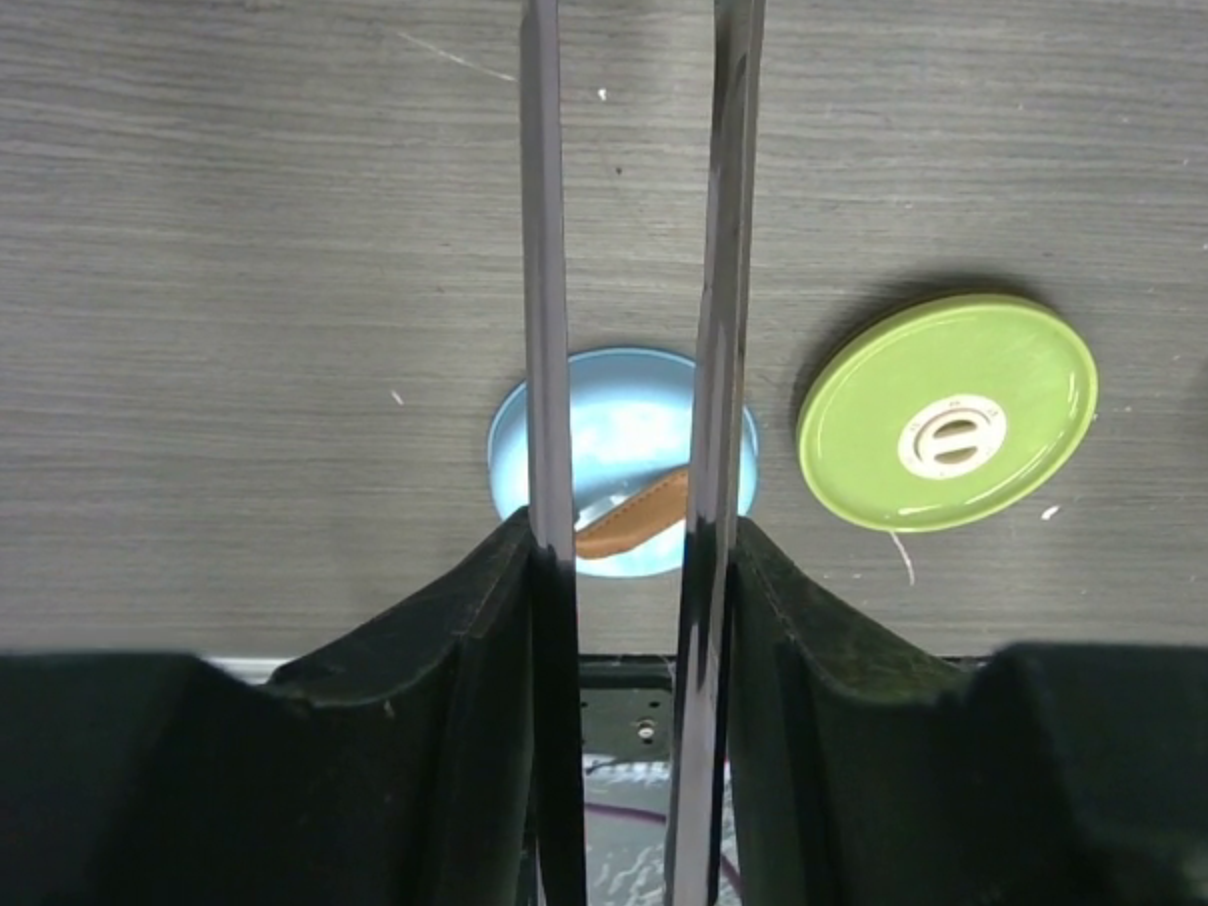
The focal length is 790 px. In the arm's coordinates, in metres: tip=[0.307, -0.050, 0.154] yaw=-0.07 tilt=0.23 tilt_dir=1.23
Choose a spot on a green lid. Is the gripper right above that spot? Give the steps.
Green lid: pixel (957, 403)
Where the gripper would land: (608, 228)
Offset right in the picture ≈ 0.133 m
Offset up in the picture ≈ -0.068 m
Picture right, in the arm's axes = (cos(yaw), sin(yaw)) = (cos(-0.07), sin(-0.07)) = (0.998, -0.070)
Picture up, in the arm's axes = (-sin(yaw), cos(yaw)) = (0.070, 0.998)
Move = offset right · picture right + offset up · picture up = 0.133 · (0.998, -0.070) + (-0.068) · (0.070, 0.998) = (0.128, -0.077) m
Target = tip + move = (0.307, -0.050) + (0.128, -0.077) = (0.435, -0.127) m
Length of the move = √(0.128² + (-0.077)²) = 0.149 m
Lined up (within 0.02 m)? 0.149 ≥ 0.02, so no
